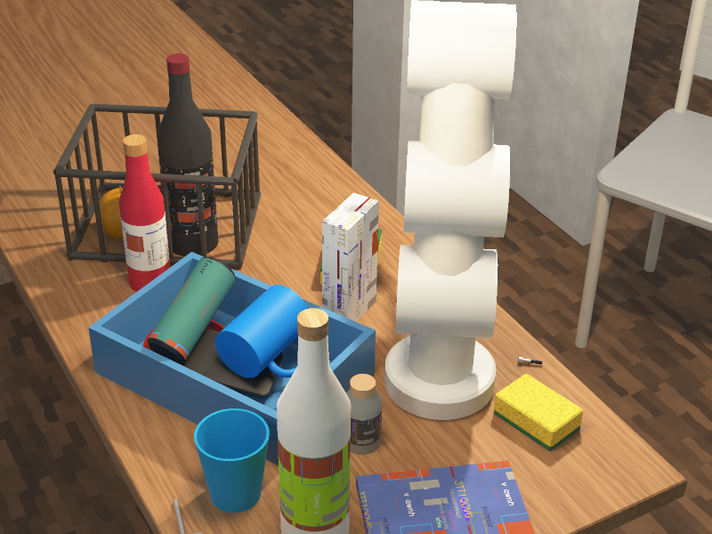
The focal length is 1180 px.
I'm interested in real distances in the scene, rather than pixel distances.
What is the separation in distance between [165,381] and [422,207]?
38.7 cm

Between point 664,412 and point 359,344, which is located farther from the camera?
point 664,412

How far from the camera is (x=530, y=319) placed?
2.87 metres

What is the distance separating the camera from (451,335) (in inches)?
55.90

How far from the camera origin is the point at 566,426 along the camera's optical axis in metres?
1.42

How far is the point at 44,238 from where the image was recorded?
5.816 feet

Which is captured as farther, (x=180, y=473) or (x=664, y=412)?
(x=664, y=412)

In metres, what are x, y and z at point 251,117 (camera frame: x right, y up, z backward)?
(-0.156, 0.222, -1.766)

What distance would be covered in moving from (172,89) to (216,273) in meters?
0.29

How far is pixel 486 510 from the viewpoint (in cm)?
132.6

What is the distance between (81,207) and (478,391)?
73.6cm

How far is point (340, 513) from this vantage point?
1.27 m

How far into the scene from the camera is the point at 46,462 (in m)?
2.47

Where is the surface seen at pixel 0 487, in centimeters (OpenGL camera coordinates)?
(-72.3, -44.8, -240.9)

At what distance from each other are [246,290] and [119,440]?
270 mm

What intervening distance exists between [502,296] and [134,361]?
161.6 centimetres

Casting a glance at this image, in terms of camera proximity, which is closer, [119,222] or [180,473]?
[180,473]

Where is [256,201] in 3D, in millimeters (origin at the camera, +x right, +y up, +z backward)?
(-154, 102, -1840)

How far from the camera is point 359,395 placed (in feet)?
4.50

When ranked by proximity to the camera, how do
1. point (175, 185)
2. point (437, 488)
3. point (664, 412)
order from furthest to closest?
1. point (664, 412)
2. point (175, 185)
3. point (437, 488)

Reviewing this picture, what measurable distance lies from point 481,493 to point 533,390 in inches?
6.83

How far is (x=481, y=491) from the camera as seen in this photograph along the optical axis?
1349 millimetres

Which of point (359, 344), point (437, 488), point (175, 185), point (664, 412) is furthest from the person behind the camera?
point (664, 412)
